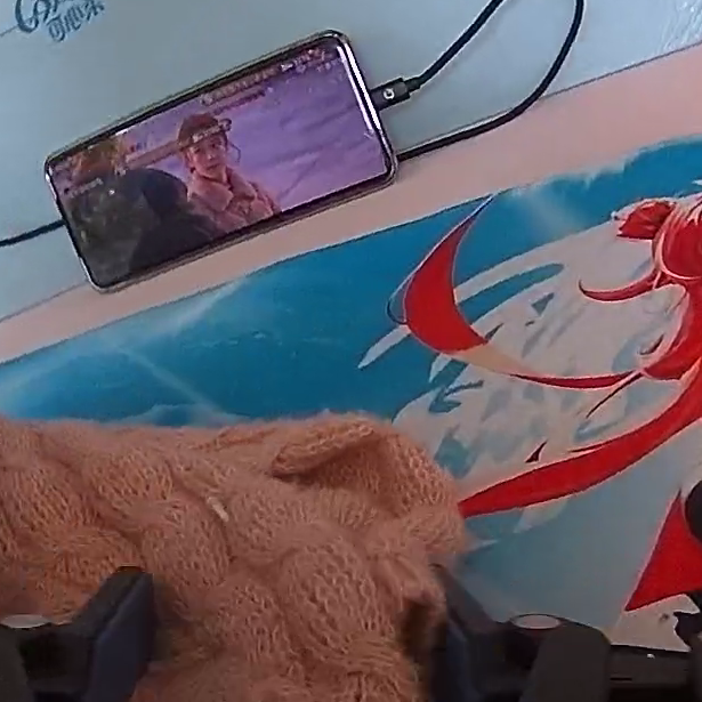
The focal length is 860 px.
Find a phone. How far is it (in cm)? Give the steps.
Position in the image: (277, 139)
Edge pixels: (189, 90), (247, 233)
Size in pixels = √((247 − 189)² + (233 − 90)²) = 154 px
Real size ≈ 7.3 cm
Depth = focal length × real size / size in pixels = 860 × 7.3 / 154 = 40.8 cm
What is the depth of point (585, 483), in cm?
17.6
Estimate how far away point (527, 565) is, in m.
0.17
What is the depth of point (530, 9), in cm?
35.8
